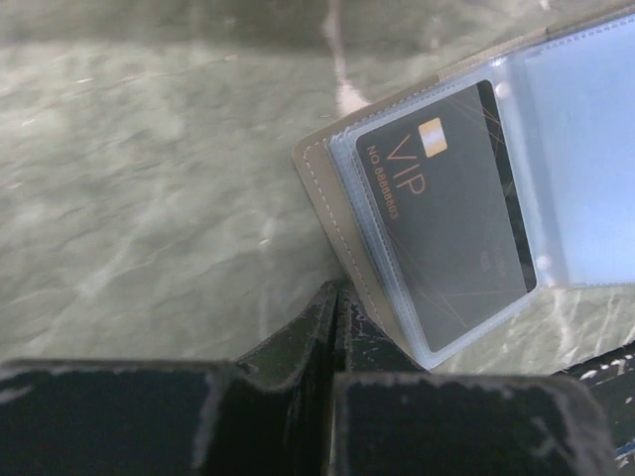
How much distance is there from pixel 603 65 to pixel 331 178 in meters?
0.091

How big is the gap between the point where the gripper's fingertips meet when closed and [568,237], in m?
0.089

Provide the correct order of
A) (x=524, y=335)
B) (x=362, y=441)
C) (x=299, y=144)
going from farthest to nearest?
(x=524, y=335)
(x=299, y=144)
(x=362, y=441)

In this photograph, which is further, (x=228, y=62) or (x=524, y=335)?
(x=524, y=335)

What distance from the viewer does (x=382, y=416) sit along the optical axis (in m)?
0.031

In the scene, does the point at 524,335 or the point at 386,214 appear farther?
the point at 524,335

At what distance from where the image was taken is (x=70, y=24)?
115mm

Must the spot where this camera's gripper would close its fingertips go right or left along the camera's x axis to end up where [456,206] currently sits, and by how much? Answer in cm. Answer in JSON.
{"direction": "right", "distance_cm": 4.1}

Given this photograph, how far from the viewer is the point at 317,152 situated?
139mm

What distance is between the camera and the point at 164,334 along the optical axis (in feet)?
0.459

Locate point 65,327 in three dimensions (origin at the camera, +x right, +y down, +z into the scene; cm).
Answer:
(-7.3, 2.6, 13.1)

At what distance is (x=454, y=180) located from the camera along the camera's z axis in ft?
0.477

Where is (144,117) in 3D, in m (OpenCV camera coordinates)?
(-0.048, -0.034, 0.125)

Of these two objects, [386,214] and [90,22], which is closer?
[90,22]

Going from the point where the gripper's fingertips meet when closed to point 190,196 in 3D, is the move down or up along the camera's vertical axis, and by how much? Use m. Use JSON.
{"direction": "up", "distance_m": 0.031}

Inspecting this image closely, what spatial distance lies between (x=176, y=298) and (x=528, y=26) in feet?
0.515

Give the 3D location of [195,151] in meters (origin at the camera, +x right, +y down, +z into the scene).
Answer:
(-0.036, -0.026, 0.130)

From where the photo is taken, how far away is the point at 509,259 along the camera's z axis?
0.159 m

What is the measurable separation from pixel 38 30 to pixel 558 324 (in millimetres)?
219

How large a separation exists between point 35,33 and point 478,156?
133 millimetres

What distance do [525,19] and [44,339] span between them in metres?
0.192

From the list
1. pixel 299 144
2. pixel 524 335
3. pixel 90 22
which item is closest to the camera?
pixel 90 22

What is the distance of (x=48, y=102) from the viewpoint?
0.386 feet

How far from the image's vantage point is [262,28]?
0.419 feet

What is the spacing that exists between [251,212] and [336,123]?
0.131ft

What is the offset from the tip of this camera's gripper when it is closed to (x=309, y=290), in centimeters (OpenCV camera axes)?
(-1.1, 0.0, 0.2)

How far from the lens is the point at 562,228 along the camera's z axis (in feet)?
0.506
